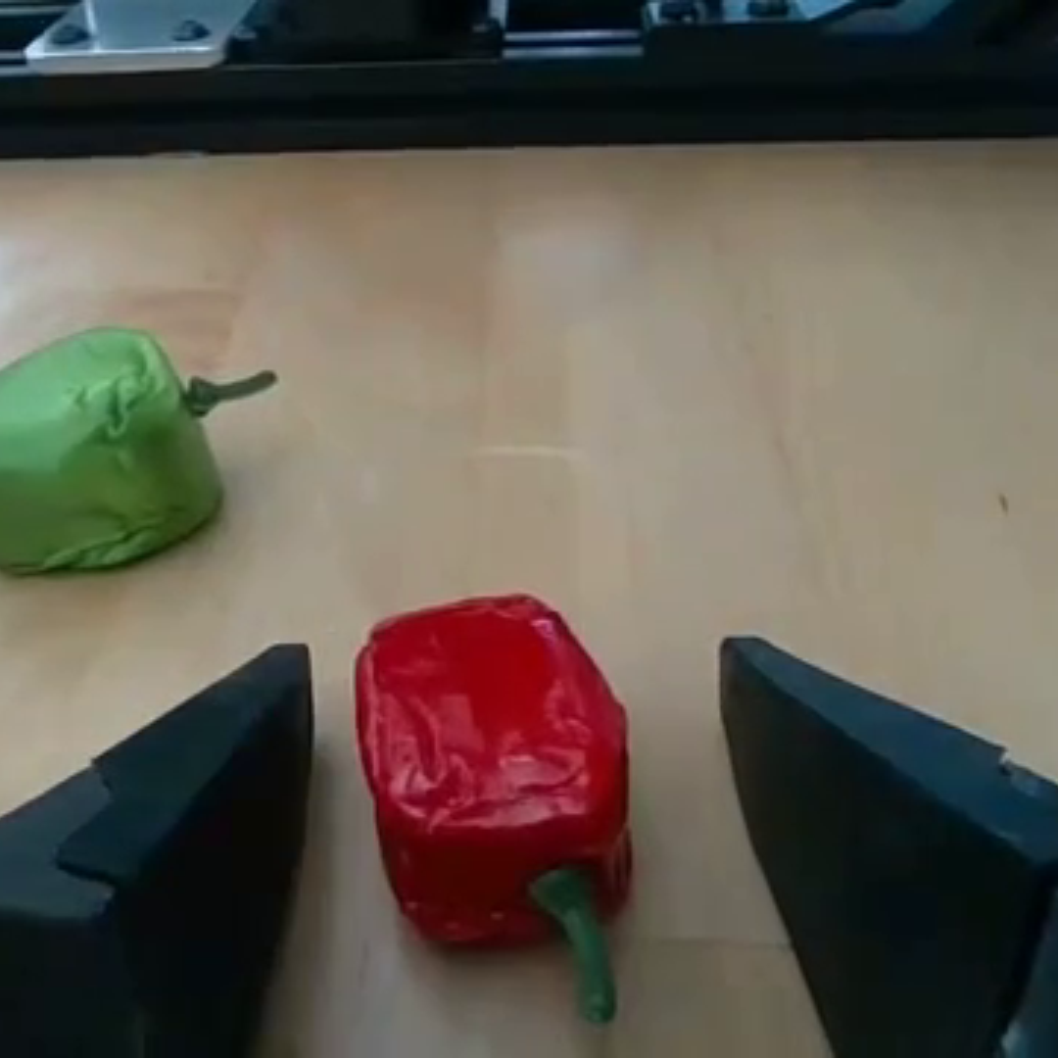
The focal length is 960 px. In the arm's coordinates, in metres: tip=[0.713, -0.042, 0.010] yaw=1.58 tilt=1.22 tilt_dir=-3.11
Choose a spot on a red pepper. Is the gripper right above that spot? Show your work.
Red pepper: pixel (492, 762)
Where the gripper would land: (516, 706)
Error right in the image ≈ -0.003 m
Error up in the image ≈ -0.018 m
Image right, in the arm's axes = (cos(yaw), sin(yaw)) = (cos(1.58), sin(1.58)) = (-0.009, 1.000)
Image up, in the arm's axes = (-sin(yaw), cos(yaw)) = (-1.000, -0.009)
Move = error right * image right + error up * image up = -0.003 * (-0.009, 1.000) + (-0.018) * (-1.000, -0.009) = (0.018, -0.003) m
Target = tip + move = (0.713, -0.042) + (0.018, -0.003) = (0.731, -0.045) m
Length of the move = sqrt(0.018^2 + (-0.003)^2) = 0.018 m
Lined up (within 0.02 m)? 0.018 < 0.02, so yes
